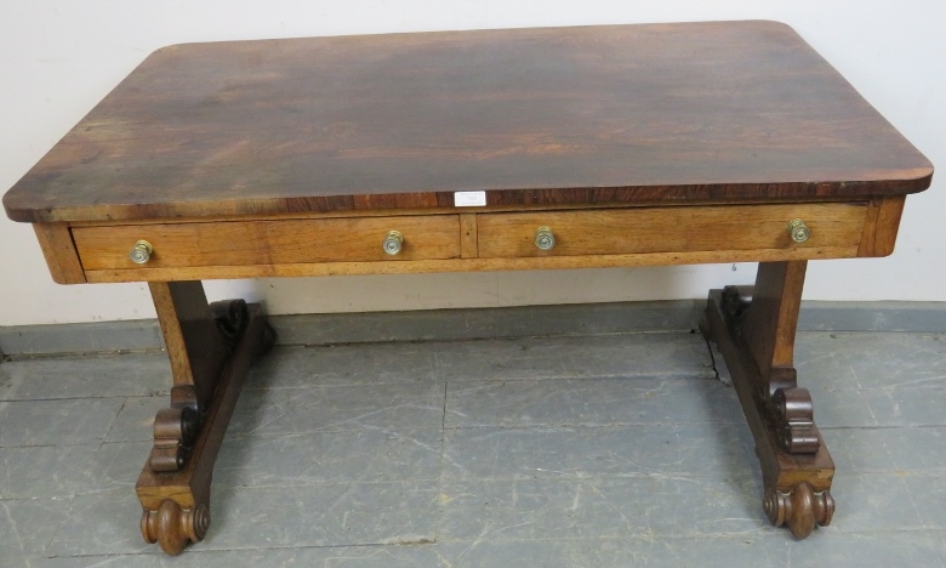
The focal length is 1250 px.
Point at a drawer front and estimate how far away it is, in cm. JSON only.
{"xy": [670, 228], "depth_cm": 162.0}
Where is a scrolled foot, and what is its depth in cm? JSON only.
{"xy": [175, 526], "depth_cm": 187.4}
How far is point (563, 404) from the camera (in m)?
2.15
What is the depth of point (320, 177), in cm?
159.9
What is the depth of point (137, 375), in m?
2.30
